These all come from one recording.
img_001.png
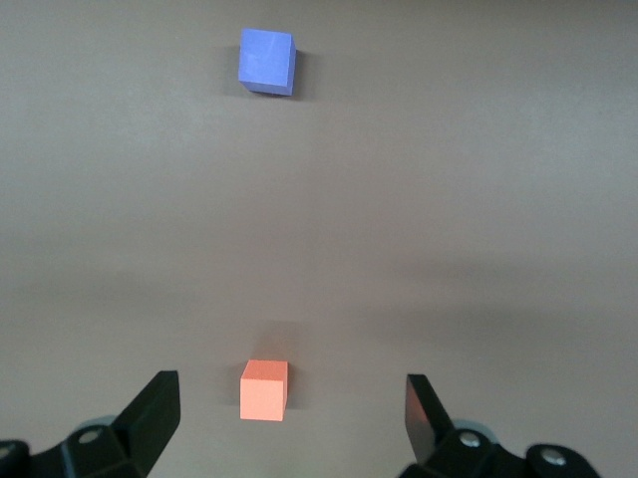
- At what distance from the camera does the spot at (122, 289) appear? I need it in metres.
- Approx. 0.565 m.
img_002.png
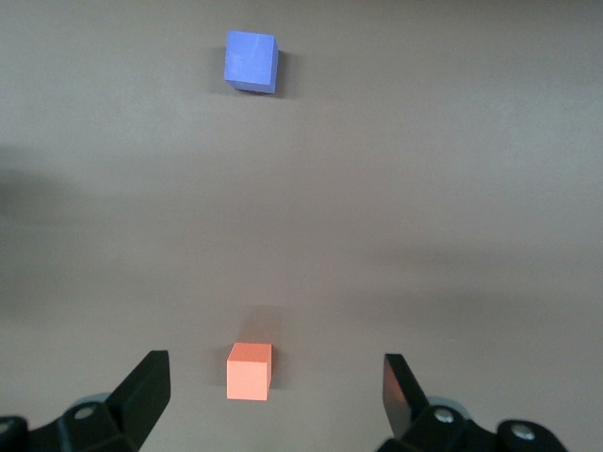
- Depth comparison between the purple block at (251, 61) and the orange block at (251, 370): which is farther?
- The orange block.
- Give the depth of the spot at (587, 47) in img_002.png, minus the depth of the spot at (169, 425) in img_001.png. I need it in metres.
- 0.363 m.
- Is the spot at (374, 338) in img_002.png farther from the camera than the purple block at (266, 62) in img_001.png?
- Yes.
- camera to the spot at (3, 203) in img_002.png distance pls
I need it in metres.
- Approx. 0.548 m.
